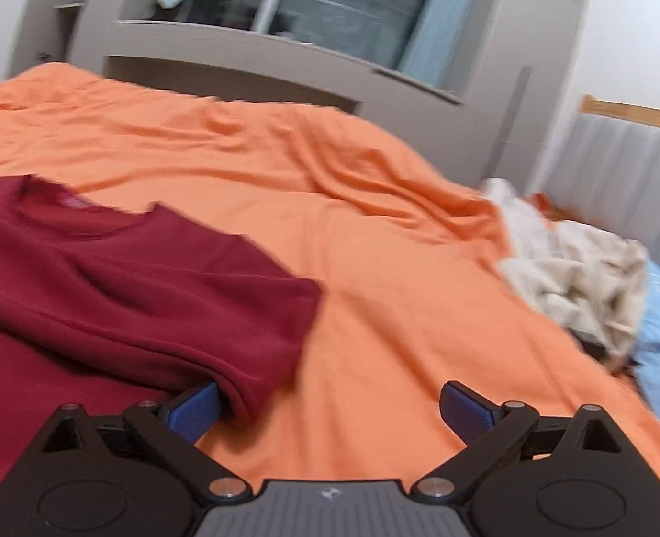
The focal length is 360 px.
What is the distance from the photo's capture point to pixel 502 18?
4.463 ft

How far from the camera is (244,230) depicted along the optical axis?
381 millimetres

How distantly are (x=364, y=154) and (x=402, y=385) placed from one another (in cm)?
56.5

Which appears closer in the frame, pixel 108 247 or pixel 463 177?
pixel 108 247

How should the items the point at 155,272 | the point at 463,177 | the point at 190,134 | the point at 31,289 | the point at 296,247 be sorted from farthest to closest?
the point at 463,177, the point at 190,134, the point at 296,247, the point at 155,272, the point at 31,289

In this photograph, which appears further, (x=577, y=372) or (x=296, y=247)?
(x=296, y=247)

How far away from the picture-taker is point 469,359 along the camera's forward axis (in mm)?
256

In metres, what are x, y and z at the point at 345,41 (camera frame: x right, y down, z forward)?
(0.106, -1.653, 2.194)

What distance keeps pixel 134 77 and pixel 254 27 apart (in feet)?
2.91

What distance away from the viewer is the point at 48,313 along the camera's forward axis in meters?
0.14

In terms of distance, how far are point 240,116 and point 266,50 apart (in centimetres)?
98.0

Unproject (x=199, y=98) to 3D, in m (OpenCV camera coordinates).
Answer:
(-0.332, -0.442, 0.798)

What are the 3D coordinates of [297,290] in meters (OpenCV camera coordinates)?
(-0.023, 0.016, 0.258)

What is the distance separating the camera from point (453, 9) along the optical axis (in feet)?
5.60

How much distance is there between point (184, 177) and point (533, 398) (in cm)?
52.8

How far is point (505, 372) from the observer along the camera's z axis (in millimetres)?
249

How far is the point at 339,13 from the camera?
2099mm

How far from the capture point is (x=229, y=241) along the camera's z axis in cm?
31.1

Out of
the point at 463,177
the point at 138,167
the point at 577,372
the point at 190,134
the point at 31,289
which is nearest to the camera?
the point at 31,289

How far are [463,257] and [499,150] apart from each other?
1477 millimetres

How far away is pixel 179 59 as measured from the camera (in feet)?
4.67

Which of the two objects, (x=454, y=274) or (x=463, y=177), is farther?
(x=463, y=177)

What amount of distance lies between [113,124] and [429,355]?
0.84 metres
